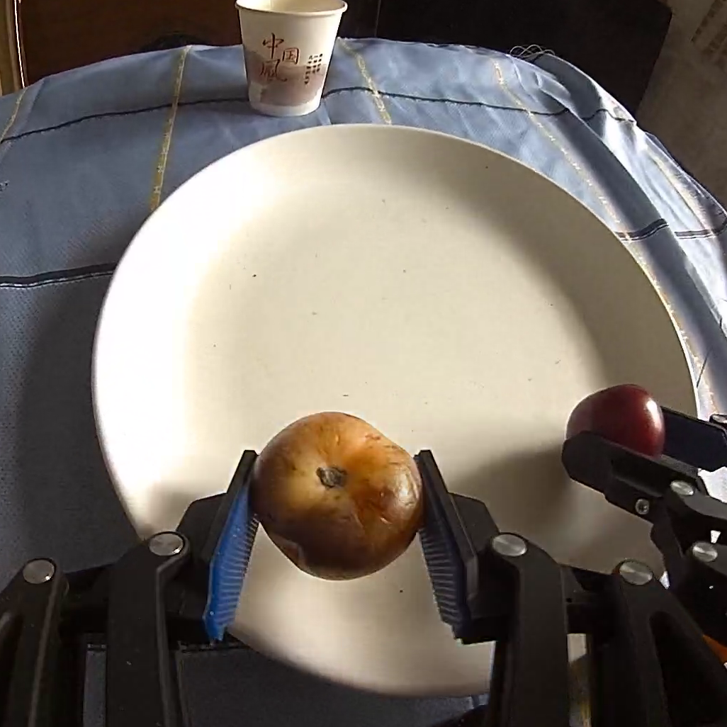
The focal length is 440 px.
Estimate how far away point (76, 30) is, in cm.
67.0
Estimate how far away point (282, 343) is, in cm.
17.6
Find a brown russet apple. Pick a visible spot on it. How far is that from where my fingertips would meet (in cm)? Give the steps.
Where the fingertips would meet: at (335, 469), depth ≈ 13.1 cm
Brown russet apple: at (336, 494), depth ≈ 9.7 cm
Ahead = object depth - fingertip depth = 9.7 - 13.1 = -3.4 cm
Right of the fingertips ≈ 0.0 cm
Down from the fingertips ≈ -0.3 cm
Straight-line distance = √(ahead² + right² + down²) = √((-3.4)² + 0.0² + (-0.3)²) = 3.4 cm
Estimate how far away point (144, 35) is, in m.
0.75
